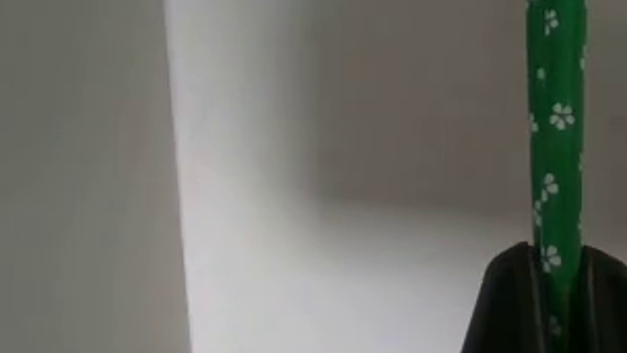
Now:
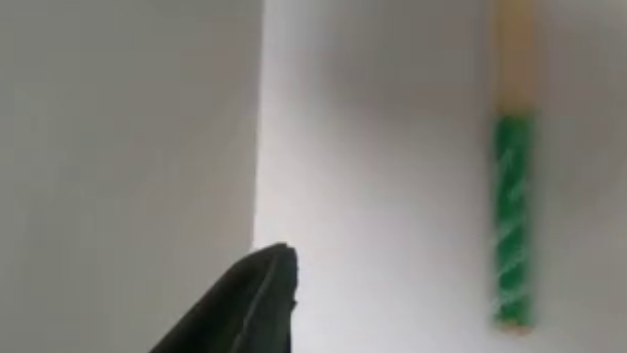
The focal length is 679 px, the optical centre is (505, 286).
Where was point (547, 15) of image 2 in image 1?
out of view
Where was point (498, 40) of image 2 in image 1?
out of view
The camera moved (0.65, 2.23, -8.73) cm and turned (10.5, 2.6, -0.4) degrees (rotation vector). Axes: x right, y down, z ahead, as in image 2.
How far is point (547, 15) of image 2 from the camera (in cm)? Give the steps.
In image 1: out of view, so can't triangulate
Estimated depth ≈ 23.2 cm
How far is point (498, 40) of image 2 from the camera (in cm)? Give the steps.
In image 1: out of view, so can't triangulate
Estimated depth ≈ 23.5 cm
